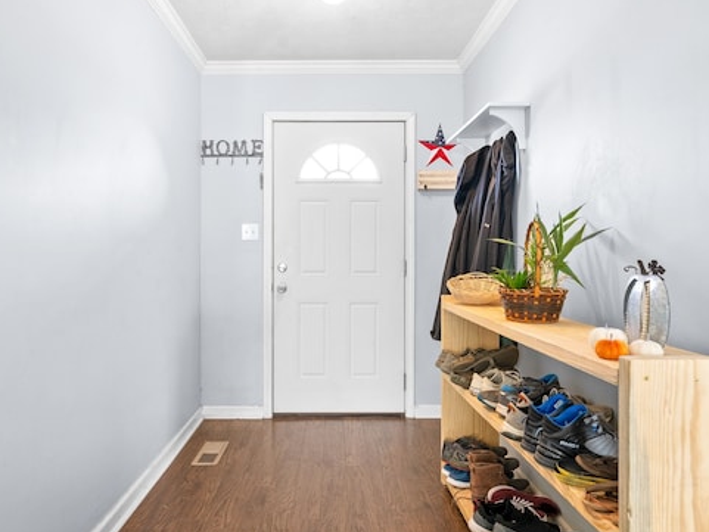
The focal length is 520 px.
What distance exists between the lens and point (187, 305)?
309cm

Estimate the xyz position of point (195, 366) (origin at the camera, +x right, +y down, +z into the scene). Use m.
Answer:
(-1.02, 0.64, 3.28)

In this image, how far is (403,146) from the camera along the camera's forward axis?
11.2 feet

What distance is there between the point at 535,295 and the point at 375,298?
1889mm

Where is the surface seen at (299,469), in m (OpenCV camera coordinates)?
(-0.28, 1.02, 2.63)

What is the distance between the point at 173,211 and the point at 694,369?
8.12 feet

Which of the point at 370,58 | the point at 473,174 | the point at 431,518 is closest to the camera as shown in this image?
the point at 431,518

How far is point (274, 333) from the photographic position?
11.2 ft

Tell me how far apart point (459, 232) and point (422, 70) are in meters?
1.27

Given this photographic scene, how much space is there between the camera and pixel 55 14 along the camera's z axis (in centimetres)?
155

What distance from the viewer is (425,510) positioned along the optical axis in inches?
87.8

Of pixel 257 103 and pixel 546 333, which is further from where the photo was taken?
pixel 257 103

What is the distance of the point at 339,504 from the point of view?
227 cm

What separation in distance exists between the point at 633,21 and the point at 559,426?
1174 millimetres

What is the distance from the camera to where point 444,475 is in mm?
2371

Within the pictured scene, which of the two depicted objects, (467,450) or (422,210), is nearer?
(467,450)

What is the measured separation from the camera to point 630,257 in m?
1.54

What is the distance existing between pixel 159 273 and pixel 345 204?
132cm

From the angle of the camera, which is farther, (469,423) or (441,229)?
(441,229)

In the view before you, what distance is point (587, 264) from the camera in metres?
1.80

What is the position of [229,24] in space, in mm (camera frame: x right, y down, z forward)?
(-691, -1331, 2785)

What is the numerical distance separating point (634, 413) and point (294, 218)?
2636 mm

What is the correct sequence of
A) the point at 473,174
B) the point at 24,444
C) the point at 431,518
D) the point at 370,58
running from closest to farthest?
1. the point at 24,444
2. the point at 431,518
3. the point at 473,174
4. the point at 370,58
